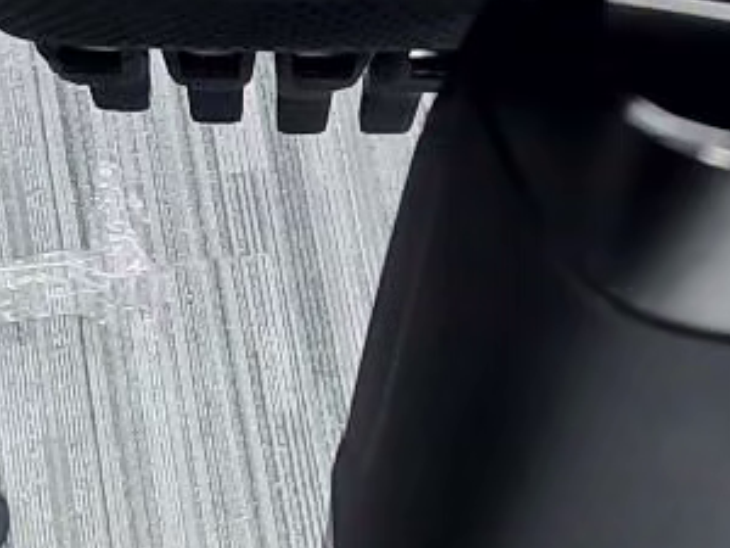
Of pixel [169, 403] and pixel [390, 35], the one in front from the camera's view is pixel [390, 35].
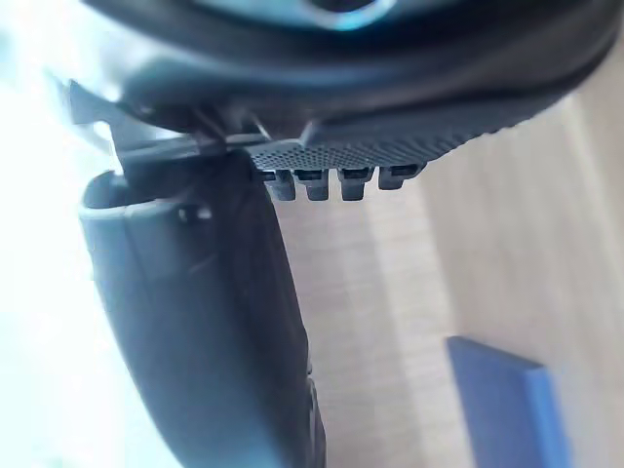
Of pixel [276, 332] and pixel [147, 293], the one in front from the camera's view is pixel [147, 293].
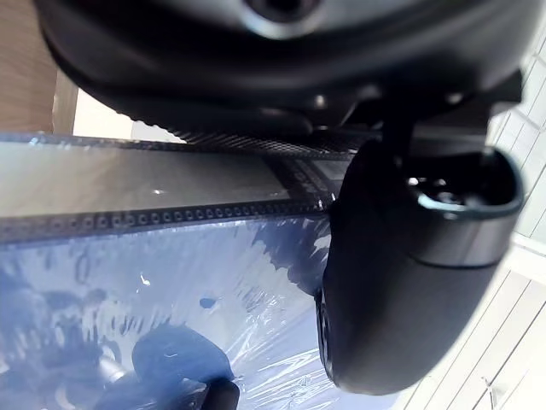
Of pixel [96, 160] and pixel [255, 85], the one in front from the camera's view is pixel [255, 85].
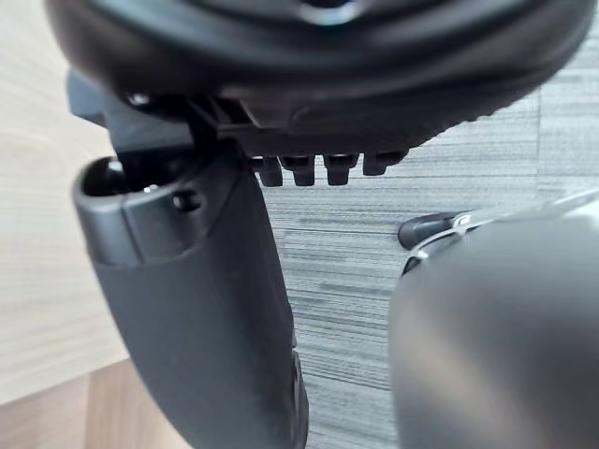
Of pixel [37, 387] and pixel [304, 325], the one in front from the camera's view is pixel [37, 387].
